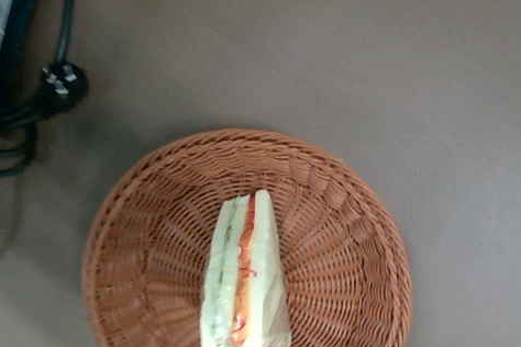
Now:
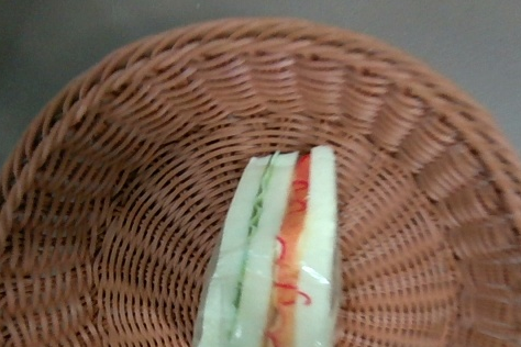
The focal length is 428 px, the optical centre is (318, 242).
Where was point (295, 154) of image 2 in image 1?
[248, 196]
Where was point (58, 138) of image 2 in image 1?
[119, 207]
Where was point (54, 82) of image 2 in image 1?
[107, 172]
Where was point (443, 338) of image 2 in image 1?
[358, 293]
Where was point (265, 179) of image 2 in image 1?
[232, 213]
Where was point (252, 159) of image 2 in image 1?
[225, 202]
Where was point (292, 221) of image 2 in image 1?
[246, 234]
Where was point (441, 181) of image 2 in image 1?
[334, 199]
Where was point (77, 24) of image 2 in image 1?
[116, 137]
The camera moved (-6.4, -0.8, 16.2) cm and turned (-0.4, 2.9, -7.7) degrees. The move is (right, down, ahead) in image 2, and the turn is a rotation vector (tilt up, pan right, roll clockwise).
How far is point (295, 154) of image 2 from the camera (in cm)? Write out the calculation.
In image 1: (248, 196)
Lens distortion: small
Corrected for the turn = (248, 196) rotated by (0.4, -2.9, 7.7) degrees = (233, 182)
Shift in x = 233 - 295 = -62 px
Pixels from centre = 233 - 318 = -85 px
Depth = (focal length * move right - pixels from centre * move ahead) / shift = (428 * (-6.4) - (-85) * 16.2) / (-62) = (-2739.2 - (-1377)) / (-62) = -1362.2 / (-62) = 22.0 cm
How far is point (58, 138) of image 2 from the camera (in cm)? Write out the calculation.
In image 1: (119, 207)
Lens distortion: small
Corrected for the turn = (119, 207) rotated by (0.4, -2.9, 7.7) degrees = (99, 175)
Shift in x = 99 - 58 = 41 px
Pixels from centre = 99 - 318 = -219 px
Depth = (focal length * move right - pixels from centre * move ahead) / shift = (428 * (-6.4) - (-219) * 16.2) / 41 = (-2739.2 - (-3547.8)) / 41 = 808.6 / 41 = 19.7 cm
